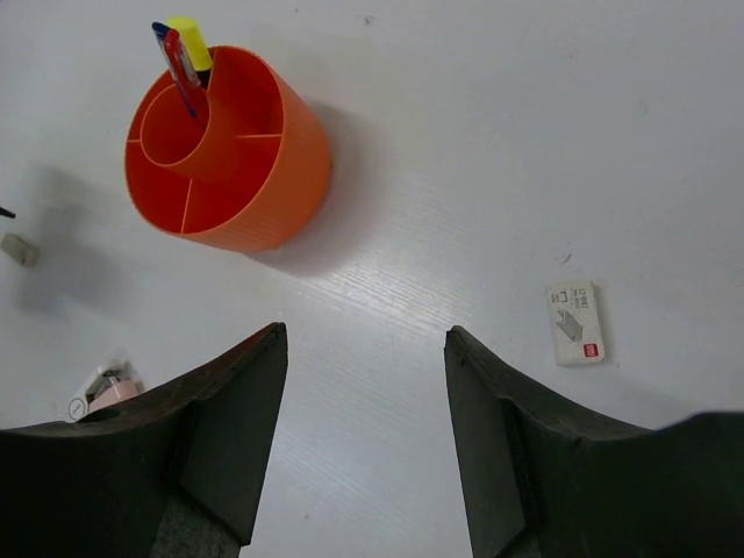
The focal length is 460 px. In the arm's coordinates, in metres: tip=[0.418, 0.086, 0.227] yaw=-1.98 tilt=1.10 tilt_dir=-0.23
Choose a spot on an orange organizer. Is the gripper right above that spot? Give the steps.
Orange organizer: pixel (238, 183)
Going straight down, the gripper lands at: (467, 354)
Gap right in the picture ≈ -0.158 m
Gap up in the picture ≈ 0.128 m
Picture right, in the arm's axes = (cos(yaw), sin(yaw)) = (cos(-1.98), sin(-1.98)) = (-0.398, -0.917)
Picture up, in the arm's axes = (-sin(yaw), cos(yaw)) = (0.917, -0.398)
Move = gap right × picture right + gap up × picture up = -0.158 × (-0.398, -0.917) + 0.128 × (0.917, -0.398) = (0.180, 0.094) m
Goal = tip + move = (0.418, 0.086) + (0.180, 0.094) = (0.598, 0.180) m
Length of the move = √(0.180² + 0.094²) = 0.203 m
Lined up (within 0.02 m)? 0.203 ≥ 0.02, so no
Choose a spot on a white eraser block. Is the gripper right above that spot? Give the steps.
White eraser block: pixel (574, 316)
Going straight down, the gripper lands at: (467, 354)
Gap right in the picture ≈ 0.076 m
Gap up in the picture ≈ 0.023 m
Picture right, in the arm's axes = (cos(yaw), sin(yaw)) = (cos(-1.98), sin(-1.98)) = (-0.398, -0.917)
Picture up, in the arm's axes = (-sin(yaw), cos(yaw)) = (0.917, -0.398)
Move = gap right × picture right + gap up × picture up = 0.076 × (-0.398, -0.917) + 0.023 × (0.917, -0.398) = (-0.009, -0.079) m
Goal = tip + move = (0.418, 0.086) + (-0.009, -0.079) = (0.409, 0.007) m
Length of the move = √((-0.009)² + (-0.079)²) = 0.080 m
Lined up (within 0.02 m)? 0.080 ≥ 0.02, so no
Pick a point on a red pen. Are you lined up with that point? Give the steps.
Red pen: pixel (187, 80)
Going straight down, the gripper lands at: (467, 354)
Gap right in the picture ≈ -0.155 m
Gap up in the picture ≈ 0.173 m
Picture right, in the arm's axes = (cos(yaw), sin(yaw)) = (cos(-1.98), sin(-1.98)) = (-0.398, -0.917)
Picture up, in the arm's axes = (-sin(yaw), cos(yaw)) = (0.917, -0.398)
Move = gap right × picture right + gap up × picture up = -0.155 × (-0.398, -0.917) + 0.173 × (0.917, -0.398) = (0.220, 0.073) m
Goal = tip + move = (0.418, 0.086) + (0.220, 0.073) = (0.638, 0.159) m
Length of the move = √(0.220² + 0.073²) = 0.232 m
Lined up (within 0.02 m)? 0.232 ≥ 0.02, so no
